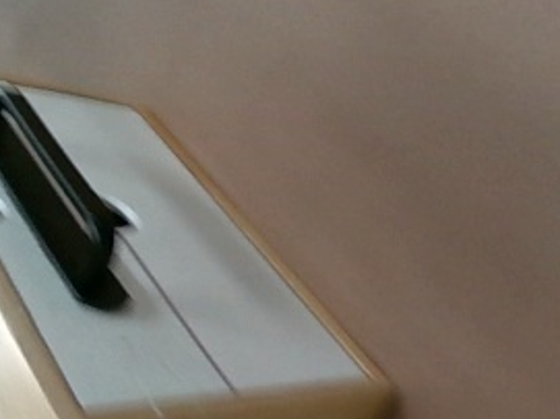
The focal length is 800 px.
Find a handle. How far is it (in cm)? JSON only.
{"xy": [71, 219], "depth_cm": 40.1}
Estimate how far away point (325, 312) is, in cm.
48.8
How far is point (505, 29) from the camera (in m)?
0.41
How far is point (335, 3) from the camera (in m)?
0.49
